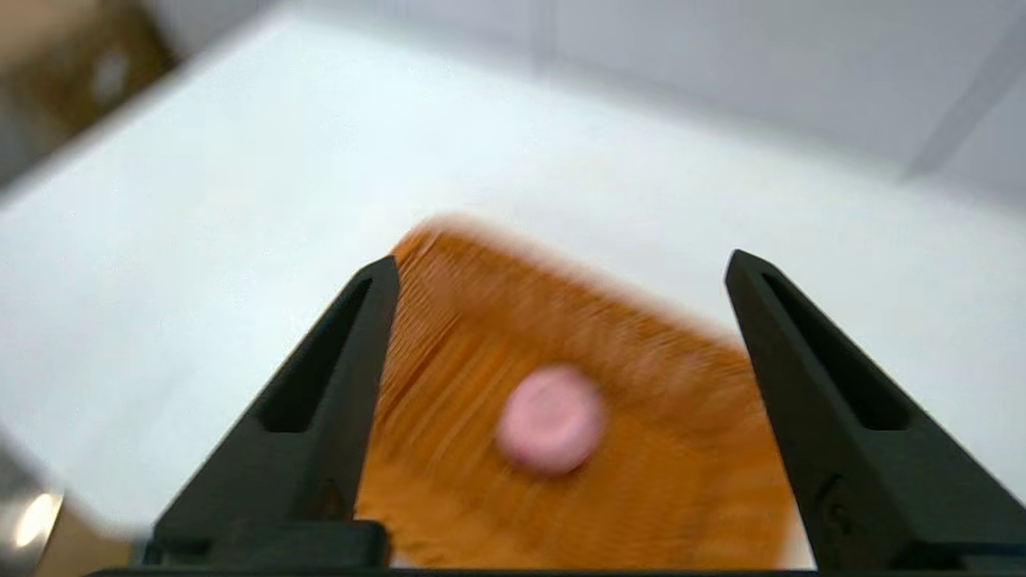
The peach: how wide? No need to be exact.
6 centimetres
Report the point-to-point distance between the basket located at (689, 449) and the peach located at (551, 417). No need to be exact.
10 centimetres
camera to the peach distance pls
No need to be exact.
31 centimetres
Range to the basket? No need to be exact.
34 centimetres
